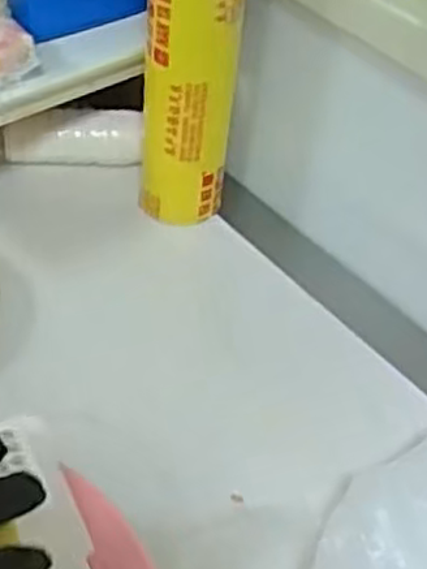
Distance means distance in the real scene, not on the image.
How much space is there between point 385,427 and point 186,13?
1.238 feet

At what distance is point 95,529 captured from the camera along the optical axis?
1.650 feet

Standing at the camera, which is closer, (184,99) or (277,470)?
(277,470)

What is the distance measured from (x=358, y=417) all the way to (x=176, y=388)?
0.497 ft

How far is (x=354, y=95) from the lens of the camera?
2.907 feet

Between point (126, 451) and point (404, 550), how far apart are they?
23.1cm

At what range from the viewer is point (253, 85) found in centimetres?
91.3

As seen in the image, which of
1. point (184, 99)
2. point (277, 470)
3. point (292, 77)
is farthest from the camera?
point (292, 77)

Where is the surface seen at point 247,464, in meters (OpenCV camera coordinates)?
(0.026, 0.144, 0.713)

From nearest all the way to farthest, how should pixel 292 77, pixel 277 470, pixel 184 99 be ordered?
pixel 277 470, pixel 184 99, pixel 292 77

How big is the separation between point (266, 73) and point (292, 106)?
47 mm

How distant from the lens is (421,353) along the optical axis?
0.875 metres

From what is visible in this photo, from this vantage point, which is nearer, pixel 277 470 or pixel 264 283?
pixel 277 470

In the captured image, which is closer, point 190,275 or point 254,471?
point 254,471

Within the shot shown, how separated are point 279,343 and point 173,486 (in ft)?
0.536

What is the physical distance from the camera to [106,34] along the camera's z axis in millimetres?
853

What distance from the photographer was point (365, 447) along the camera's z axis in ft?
2.340

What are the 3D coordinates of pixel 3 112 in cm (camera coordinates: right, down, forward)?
(-19.3, -15.8, 78.7)

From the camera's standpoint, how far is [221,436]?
0.728 meters

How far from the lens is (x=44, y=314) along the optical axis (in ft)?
2.569

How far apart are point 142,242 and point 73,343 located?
5.17 inches

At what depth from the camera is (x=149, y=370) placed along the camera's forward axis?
2.491 ft

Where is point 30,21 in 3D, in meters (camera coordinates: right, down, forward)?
(-0.178, -0.256, 0.835)
